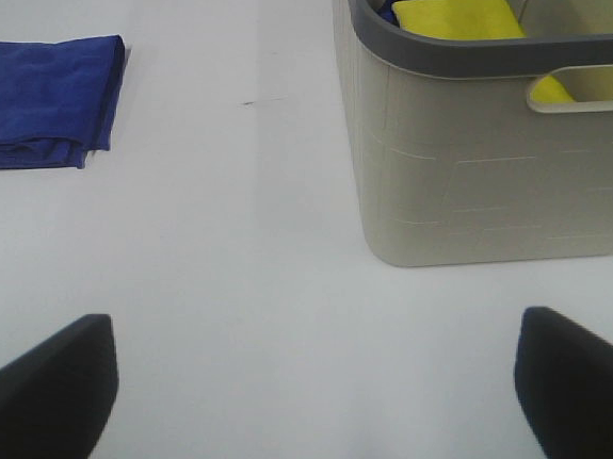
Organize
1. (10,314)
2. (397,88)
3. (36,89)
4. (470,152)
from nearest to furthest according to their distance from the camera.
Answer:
(397,88) → (470,152) → (10,314) → (36,89)

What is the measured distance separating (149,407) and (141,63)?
0.382 m

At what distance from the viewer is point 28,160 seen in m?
0.489

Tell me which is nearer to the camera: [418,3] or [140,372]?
[140,372]

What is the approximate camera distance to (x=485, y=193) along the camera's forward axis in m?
0.335

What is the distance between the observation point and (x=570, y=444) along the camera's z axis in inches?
3.96

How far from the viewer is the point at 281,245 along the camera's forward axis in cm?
43.5

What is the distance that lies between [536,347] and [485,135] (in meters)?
0.201

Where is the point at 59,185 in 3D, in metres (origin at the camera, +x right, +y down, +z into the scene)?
(-0.219, -0.039, 0.479)

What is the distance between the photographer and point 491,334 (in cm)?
38.5

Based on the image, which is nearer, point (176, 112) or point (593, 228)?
point (593, 228)

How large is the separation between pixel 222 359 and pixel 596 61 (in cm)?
28.9

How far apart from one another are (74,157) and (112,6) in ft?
0.860

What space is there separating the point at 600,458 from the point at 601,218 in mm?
319

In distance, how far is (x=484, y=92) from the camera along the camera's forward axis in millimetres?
263

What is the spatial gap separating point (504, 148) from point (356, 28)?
0.108m

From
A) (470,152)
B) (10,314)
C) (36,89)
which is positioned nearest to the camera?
(470,152)

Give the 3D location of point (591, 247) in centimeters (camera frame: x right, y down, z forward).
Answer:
(21.5, 1.4, 40.4)

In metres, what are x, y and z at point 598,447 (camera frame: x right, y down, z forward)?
(0.049, 0.037, 0.092)

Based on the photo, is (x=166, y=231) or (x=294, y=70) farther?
(x=294, y=70)

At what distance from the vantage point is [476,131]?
287 mm

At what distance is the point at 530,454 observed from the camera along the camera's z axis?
1.106 ft

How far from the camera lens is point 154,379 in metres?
0.371
